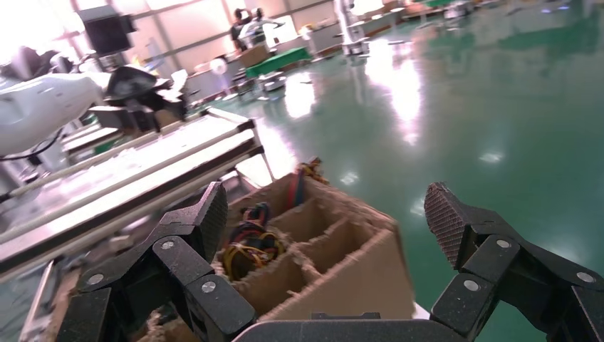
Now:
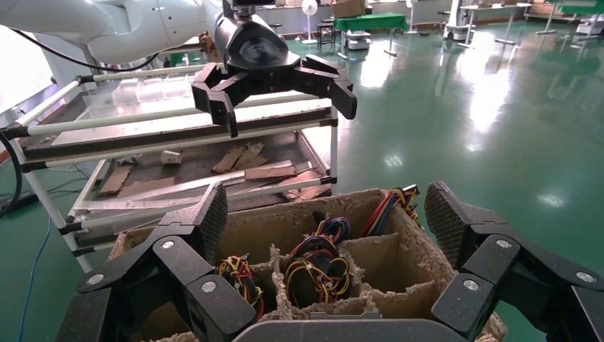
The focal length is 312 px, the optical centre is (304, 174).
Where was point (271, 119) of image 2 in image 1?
[203, 165]
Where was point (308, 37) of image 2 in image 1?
[227, 93]
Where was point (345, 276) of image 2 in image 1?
[277, 245]
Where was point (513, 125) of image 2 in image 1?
[427, 104]
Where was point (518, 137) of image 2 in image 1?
[435, 113]
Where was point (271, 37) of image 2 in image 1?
[141, 73]
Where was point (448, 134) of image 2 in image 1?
[377, 131]
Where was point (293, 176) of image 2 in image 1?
hidden
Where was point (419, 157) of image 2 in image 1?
[360, 159]
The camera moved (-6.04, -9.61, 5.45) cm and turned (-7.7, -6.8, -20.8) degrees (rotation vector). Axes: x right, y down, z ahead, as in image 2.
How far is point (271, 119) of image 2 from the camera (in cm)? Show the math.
In image 1: (203, 165)
Lens distortion: small
Without the rotation = (203, 165) rotated by (7.7, 6.8, 20.8) degrees = (257, 96)
Shift in y = 96 − 119 = -23 px
Pixels from centre = 96 − 174 = -78 px
Depth = (focal length × move down − pixels from centre × move ahead) ÷ shift = (312 × (-9.61) − (-78) × 5.45) ÷ (-23) = (-2998.32 − (-425.1)) ÷ (-23) = -2573.22 ÷ (-23) = 111.9 cm
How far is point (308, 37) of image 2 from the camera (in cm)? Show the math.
In image 1: (227, 93)
Lens distortion: small
Without the rotation = (227, 93) rotated by (7.7, 6.8, 20.8) degrees = (304, 32)
Shift in y = 32 − 37 = -5 px, too small to triangulate
Estimated depth ≈ 564.1 cm
